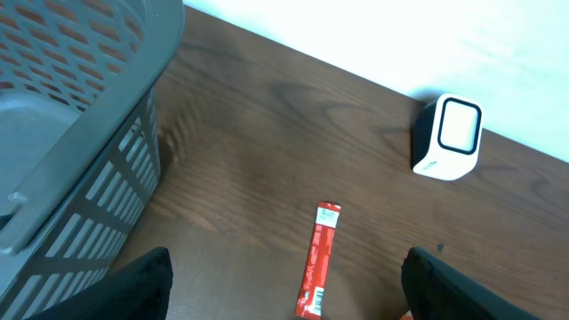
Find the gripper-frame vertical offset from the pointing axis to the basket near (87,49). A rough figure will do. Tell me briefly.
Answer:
It's 0.05 metres up in the gripper's frame.
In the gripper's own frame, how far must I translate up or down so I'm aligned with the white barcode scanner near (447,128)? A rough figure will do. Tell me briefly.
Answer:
Shift 0.08 metres down.
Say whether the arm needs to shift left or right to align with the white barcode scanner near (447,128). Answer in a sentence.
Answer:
Measured against the claw, the white barcode scanner near (447,128) lies right.
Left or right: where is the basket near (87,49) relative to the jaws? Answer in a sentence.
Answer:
From the hand's current position, the basket near (87,49) is to the left.
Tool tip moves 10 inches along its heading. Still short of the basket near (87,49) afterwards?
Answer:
no
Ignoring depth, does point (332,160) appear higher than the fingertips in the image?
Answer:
Yes.
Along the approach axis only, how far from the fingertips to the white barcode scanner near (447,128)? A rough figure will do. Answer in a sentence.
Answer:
The fingertips would draw even with the white barcode scanner near (447,128) after a forward move of 0.36 metres.
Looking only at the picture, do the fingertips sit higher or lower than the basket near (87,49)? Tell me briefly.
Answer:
The fingertips are lower in the picture.
